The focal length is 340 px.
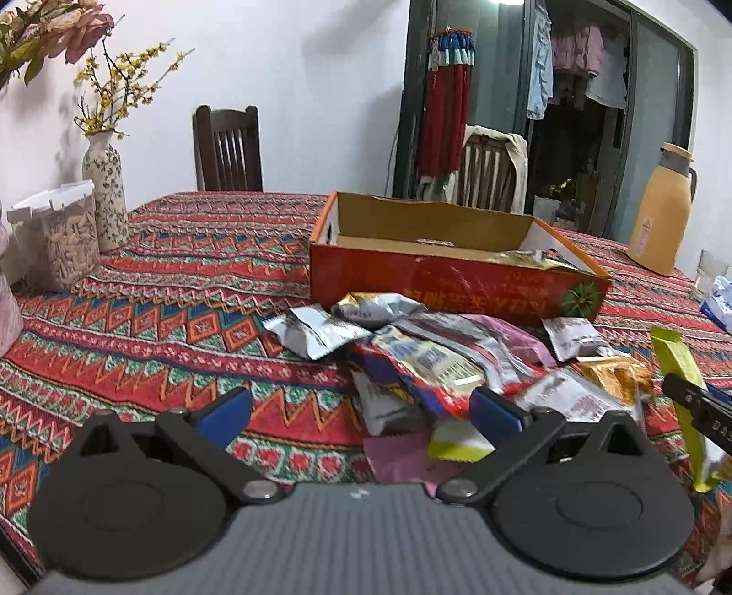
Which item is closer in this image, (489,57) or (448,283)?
(448,283)

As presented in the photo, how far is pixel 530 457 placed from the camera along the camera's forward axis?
69 mm

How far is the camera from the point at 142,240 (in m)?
0.46

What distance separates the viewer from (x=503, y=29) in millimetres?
1488

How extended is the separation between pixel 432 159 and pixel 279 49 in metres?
0.90

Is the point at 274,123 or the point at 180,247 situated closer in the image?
the point at 180,247

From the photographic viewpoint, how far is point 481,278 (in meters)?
0.30

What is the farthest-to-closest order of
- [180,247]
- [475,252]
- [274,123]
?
1. [274,123]
2. [475,252]
3. [180,247]

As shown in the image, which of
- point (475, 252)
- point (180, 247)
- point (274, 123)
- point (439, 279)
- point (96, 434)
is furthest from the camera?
point (274, 123)

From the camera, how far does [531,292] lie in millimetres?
310

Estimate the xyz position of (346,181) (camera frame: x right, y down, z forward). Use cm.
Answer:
(-8.9, -73.8, 193.5)

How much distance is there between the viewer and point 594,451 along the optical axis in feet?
0.21

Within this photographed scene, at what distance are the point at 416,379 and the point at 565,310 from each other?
0.770 ft

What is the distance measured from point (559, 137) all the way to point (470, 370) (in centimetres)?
392.9

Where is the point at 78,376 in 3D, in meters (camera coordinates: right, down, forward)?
(-0.241, 0.060, 0.213)

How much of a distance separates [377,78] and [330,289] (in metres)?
1.84

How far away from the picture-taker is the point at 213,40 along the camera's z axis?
2.327 feet

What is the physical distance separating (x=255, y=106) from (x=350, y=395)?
51.19 inches

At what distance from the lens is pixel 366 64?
158.8 centimetres

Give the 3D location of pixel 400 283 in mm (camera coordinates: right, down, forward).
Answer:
(36, -21, 310)

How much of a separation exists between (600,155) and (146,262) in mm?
4314

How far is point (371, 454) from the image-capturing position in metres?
0.18

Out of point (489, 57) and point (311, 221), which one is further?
point (489, 57)
